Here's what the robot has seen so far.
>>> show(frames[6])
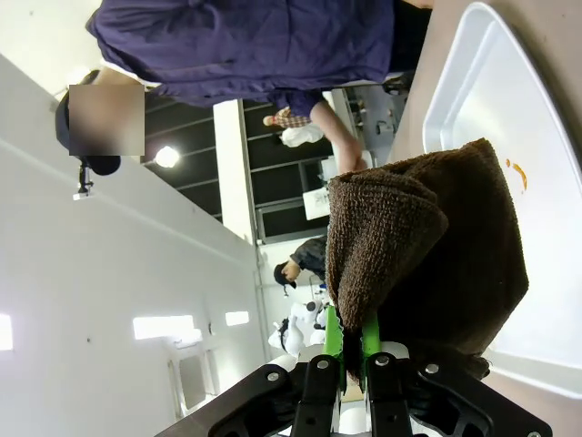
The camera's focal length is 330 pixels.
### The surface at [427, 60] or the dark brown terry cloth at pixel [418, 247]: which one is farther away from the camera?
My answer is the surface at [427, 60].

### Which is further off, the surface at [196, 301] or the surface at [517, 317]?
The surface at [196, 301].

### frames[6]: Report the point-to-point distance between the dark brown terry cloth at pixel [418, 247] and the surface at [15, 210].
About 2.007 m apart.

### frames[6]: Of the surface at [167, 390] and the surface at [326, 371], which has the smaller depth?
It's the surface at [326, 371].

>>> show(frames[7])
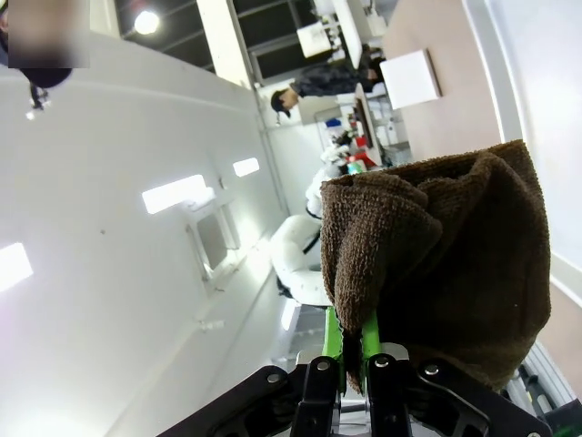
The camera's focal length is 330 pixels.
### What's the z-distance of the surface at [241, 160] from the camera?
I'd say 4.644 m.

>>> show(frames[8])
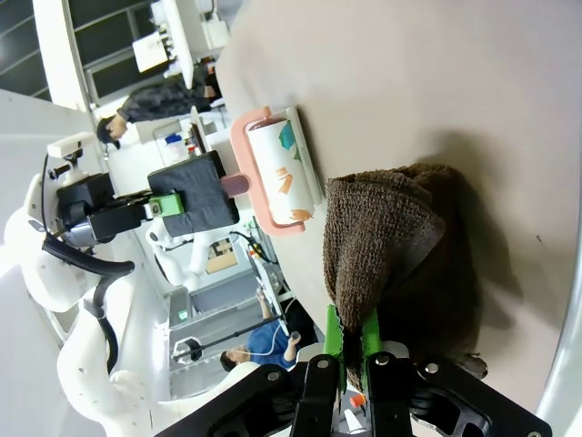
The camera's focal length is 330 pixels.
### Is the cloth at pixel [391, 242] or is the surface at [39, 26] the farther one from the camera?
The surface at [39, 26] is the farther one.

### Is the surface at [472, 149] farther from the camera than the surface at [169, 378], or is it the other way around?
The surface at [169, 378], I'd say.

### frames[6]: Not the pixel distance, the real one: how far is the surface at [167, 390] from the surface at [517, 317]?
Close to 2.922 m.

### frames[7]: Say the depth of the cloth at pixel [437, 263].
Estimated at 0.124 m.

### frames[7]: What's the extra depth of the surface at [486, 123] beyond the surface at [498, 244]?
About 0.289 m.

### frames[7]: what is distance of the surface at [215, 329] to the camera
About 2.979 m from the camera.

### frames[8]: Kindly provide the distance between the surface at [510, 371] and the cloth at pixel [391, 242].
I get 0.125 m.

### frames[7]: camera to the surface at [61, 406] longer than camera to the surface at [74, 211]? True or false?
false

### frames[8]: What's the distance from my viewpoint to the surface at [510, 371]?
The surface at [510, 371] sits about 0.148 m away.

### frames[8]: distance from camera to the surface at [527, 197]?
It's about 0.111 m away.

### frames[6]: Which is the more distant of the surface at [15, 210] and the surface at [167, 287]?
The surface at [167, 287], I'd say.

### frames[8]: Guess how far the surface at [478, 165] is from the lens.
I'd say 0.134 m.

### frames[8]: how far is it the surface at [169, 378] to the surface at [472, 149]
It's about 4.834 m.

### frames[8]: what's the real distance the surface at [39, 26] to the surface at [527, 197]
roughly 6.660 m

